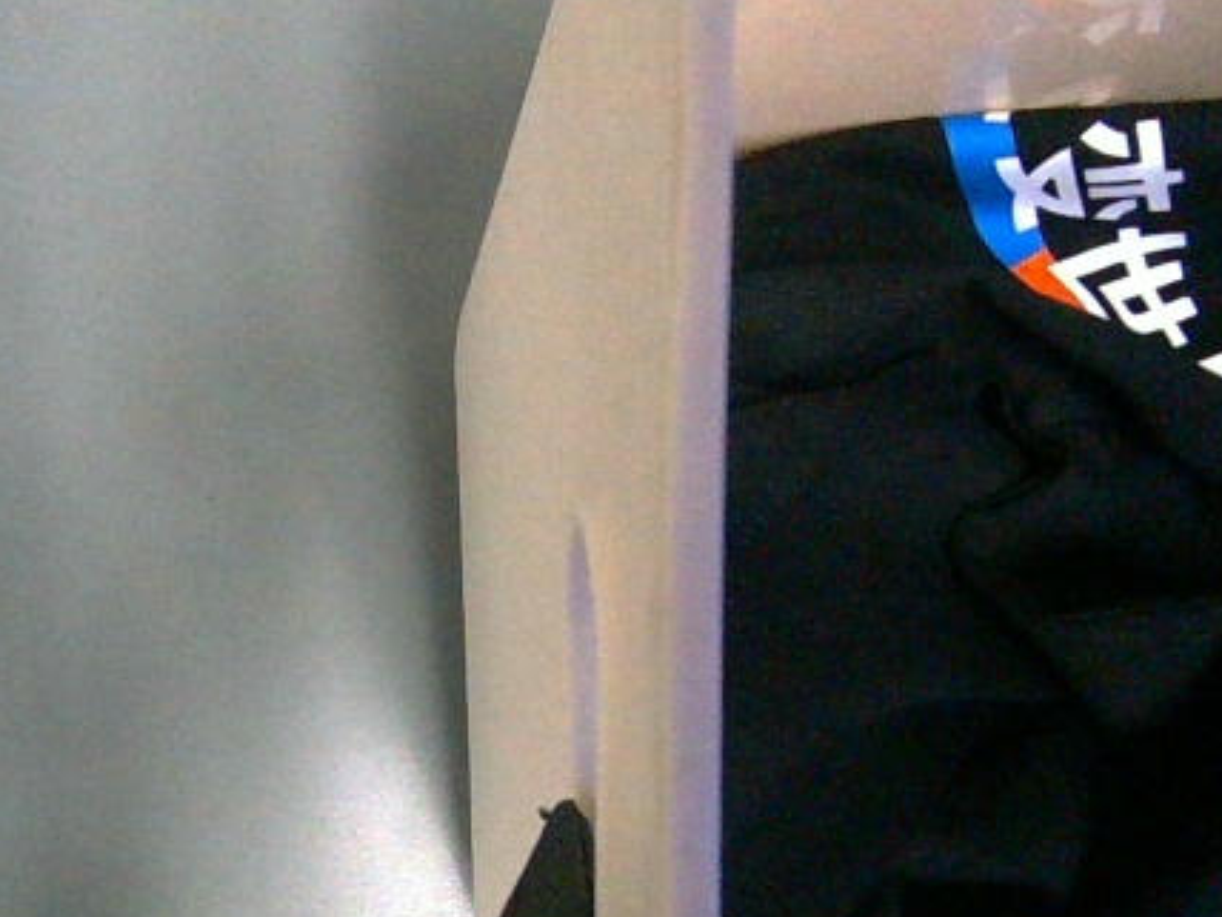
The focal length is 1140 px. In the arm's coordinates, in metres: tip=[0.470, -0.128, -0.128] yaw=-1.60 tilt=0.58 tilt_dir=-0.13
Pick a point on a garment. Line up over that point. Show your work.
Garment: at (1040, 641)
Spot straight below the gripper: (449, 739)
Offset right in the image ≈ 0.122 m
Offset up in the image ≈ 0.025 m
Image right, in the arm's axes = (cos(yaw), sin(yaw)) = (cos(-1.60), sin(-1.60)) = (-0.029, -1.000)
Image up, in the arm's axes = (-sin(yaw), cos(yaw)) = (1.000, -0.029)
Move = offset right × image right + offset up × image up = 0.122 × (-0.029, -1.000) + 0.025 × (1.000, -0.029) = (0.021, -0.123) m
Target = tip + move = (0.470, -0.128) + (0.021, -0.123) = (0.491, -0.251) m
Distance to move = √(0.021² + (-0.123)²) = 0.125 m
Lined up already (within 0.02 m)? 0.125 ≥ 0.02, so no
